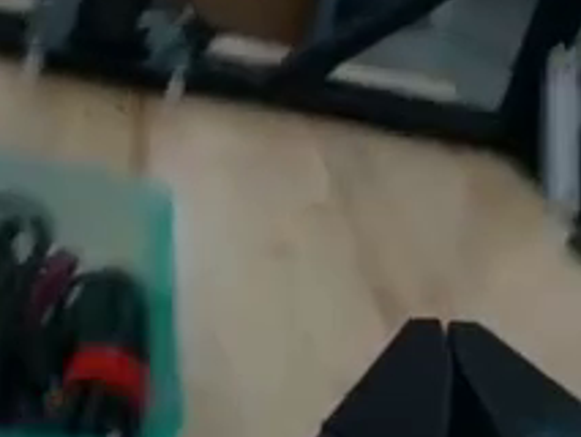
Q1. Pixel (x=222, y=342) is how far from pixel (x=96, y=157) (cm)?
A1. Approximately 20.3cm.

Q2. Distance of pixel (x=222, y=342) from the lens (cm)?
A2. Approximately 43.8cm.

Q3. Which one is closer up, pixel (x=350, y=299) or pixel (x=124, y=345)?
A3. Pixel (x=124, y=345).

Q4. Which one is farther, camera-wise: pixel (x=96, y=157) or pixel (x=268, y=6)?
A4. Pixel (x=268, y=6).

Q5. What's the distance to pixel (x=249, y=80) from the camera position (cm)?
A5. Approximately 73.7cm.

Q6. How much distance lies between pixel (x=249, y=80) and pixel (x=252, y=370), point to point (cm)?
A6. Approximately 36.3cm.

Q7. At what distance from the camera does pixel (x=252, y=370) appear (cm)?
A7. Approximately 42.6cm.

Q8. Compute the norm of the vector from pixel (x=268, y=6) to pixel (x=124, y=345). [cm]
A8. Approximately 210.6cm.

